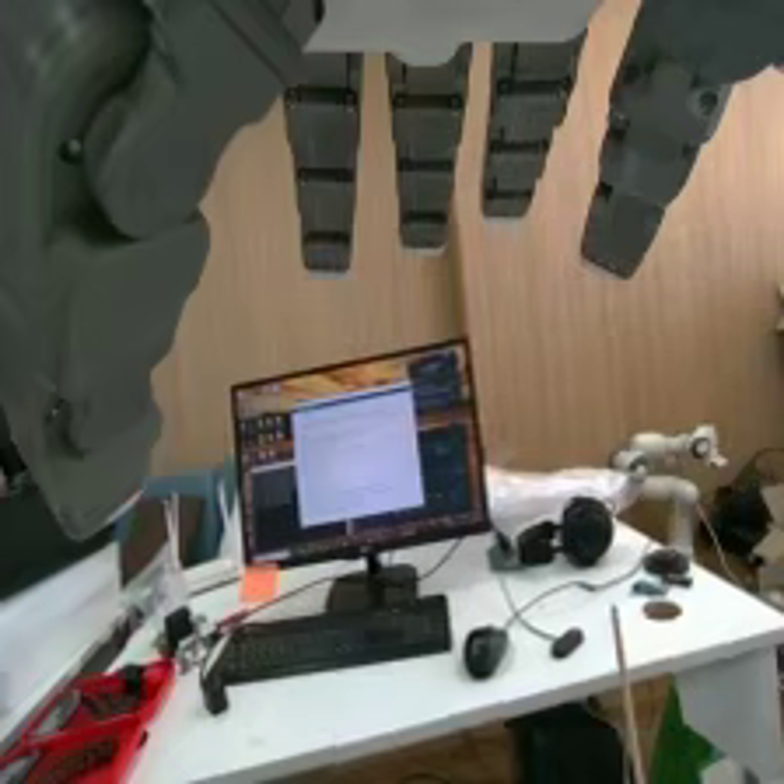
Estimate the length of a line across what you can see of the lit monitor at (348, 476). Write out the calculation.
Physical size ≈ 51.4 cm
Edge pixels: (242, 488), (479, 463)
Size in the image = √((479 − 242)² + (488 − 463)²) = 238 px
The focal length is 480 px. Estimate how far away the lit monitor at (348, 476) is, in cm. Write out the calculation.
Distance = focal length × physical size / size in the image = 480 × 51.4 / 238 = 103.7 cm
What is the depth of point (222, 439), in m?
2.624
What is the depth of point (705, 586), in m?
0.851
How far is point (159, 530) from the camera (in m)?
2.165
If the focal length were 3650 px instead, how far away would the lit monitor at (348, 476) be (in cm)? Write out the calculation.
Distance = focal length × physical size / size in the image = 3650 × 51.4 / 238 = 788.3 cm
